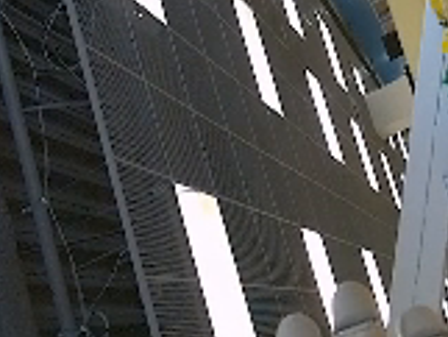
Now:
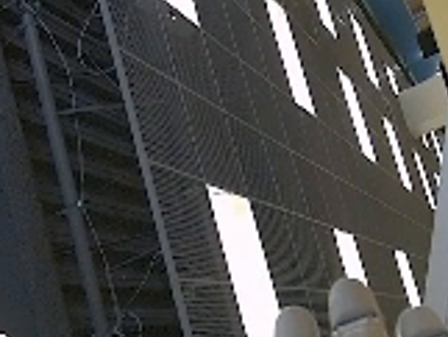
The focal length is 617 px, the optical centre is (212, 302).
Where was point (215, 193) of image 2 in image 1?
[182, 190]
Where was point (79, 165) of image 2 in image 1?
[44, 163]
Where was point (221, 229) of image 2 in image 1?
[187, 227]
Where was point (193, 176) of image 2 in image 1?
[159, 174]
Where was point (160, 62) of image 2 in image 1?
[126, 60]
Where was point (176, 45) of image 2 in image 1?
[143, 43]
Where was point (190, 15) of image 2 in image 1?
[157, 12]
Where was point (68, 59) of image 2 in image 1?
[33, 55]
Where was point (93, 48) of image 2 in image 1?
[60, 45]
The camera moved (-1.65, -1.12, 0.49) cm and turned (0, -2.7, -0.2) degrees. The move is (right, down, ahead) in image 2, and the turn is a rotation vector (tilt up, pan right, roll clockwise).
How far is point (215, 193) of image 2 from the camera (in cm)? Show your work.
In image 1: (182, 190)
Lens distortion: small, but non-square pixels can throw off triangulation
Depth ~ 351.5 cm
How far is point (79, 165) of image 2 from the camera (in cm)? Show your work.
In image 1: (44, 163)
Lens distortion: small, but non-square pixels can throw off triangulation
Depth ~ 411.4 cm
